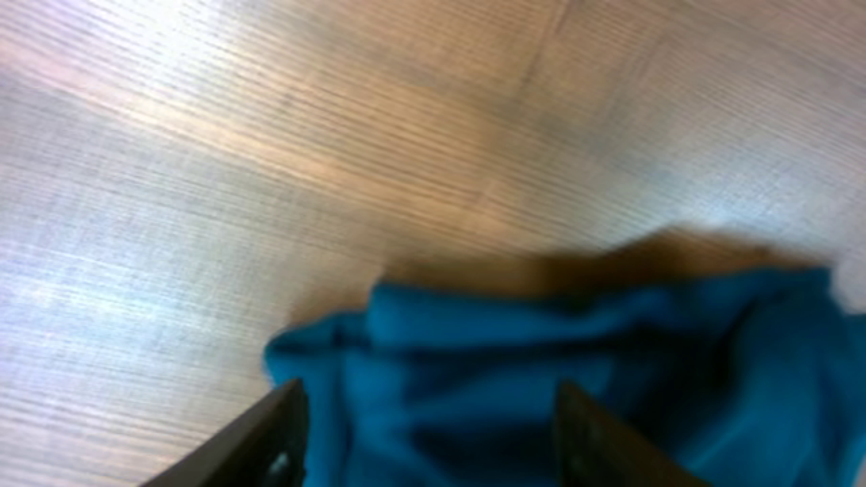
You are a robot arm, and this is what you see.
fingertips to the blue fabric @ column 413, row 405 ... 3 inches
